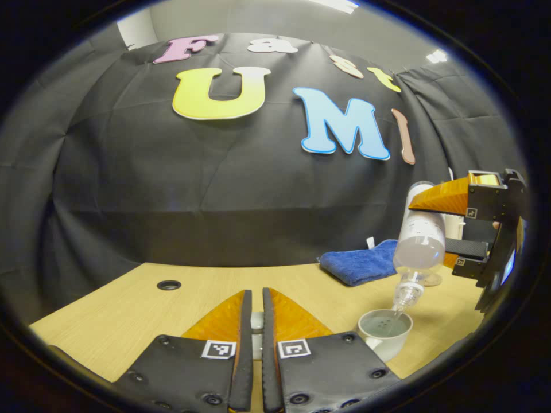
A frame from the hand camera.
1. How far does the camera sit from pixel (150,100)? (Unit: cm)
I'd say 43.3 cm.
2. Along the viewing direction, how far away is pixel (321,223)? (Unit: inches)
Maybe 22.5 in.
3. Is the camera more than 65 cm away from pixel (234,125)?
Nope
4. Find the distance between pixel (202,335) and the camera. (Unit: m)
0.063 m.
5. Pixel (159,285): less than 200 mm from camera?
Nope
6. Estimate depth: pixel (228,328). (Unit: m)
Roughly 0.073 m.
